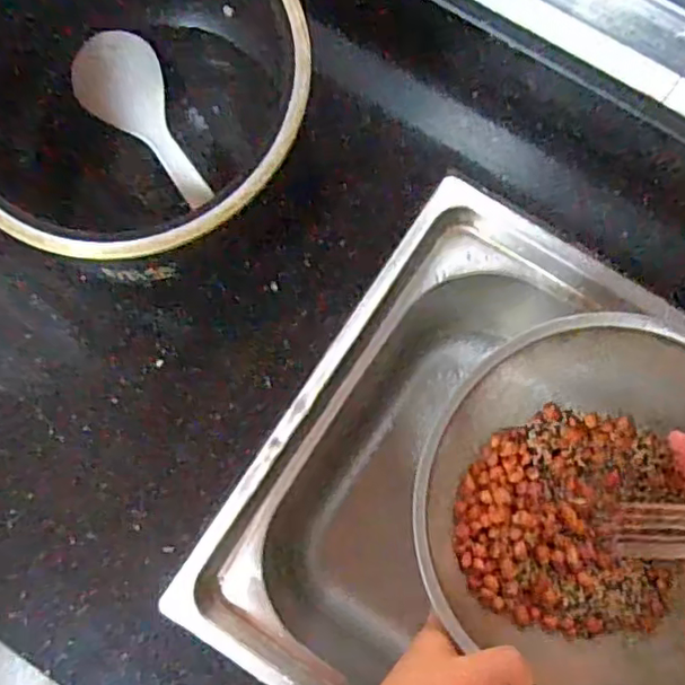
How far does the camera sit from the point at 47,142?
498 mm

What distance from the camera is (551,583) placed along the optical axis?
43.3 cm

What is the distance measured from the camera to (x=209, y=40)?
1.778 ft

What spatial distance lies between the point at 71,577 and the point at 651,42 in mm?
544

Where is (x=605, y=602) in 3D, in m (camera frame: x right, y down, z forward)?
(0.171, 0.169, 0.430)

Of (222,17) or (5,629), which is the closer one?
(5,629)

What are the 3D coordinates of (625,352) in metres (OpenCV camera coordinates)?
(0.186, 0.008, 0.451)

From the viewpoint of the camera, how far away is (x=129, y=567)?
498 mm

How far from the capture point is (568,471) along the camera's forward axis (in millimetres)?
459

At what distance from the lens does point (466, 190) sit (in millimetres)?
544

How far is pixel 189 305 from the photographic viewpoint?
0.539m

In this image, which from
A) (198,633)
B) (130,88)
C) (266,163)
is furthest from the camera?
(130,88)

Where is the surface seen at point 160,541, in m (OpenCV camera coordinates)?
(-0.136, 0.150, 0.500)

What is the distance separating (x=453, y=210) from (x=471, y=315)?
147 millimetres

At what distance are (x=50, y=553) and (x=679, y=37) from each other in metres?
0.554

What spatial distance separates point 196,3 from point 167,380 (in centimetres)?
27.9

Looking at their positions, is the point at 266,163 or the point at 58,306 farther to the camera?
the point at 58,306

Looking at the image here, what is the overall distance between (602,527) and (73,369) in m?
0.405

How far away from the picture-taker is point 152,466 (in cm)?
51.4

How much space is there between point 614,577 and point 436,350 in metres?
0.291

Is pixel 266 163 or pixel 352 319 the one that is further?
pixel 352 319

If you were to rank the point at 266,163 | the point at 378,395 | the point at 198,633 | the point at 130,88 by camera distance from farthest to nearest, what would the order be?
the point at 378,395 > the point at 130,88 > the point at 198,633 > the point at 266,163

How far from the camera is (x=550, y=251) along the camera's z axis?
533 mm
